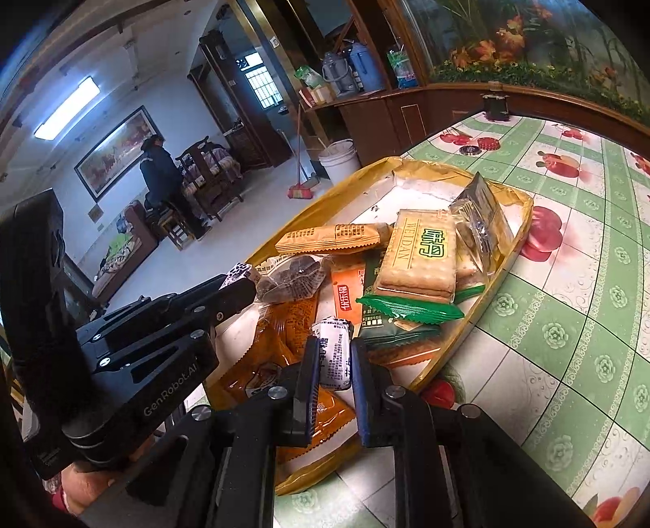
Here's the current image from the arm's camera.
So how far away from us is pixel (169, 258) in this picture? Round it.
2.8 metres.
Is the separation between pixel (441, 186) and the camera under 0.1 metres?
No.
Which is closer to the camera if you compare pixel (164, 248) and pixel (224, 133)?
Pixel (164, 248).
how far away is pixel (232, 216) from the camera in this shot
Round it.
2.7 metres.
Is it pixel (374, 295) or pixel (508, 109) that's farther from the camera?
Pixel (508, 109).
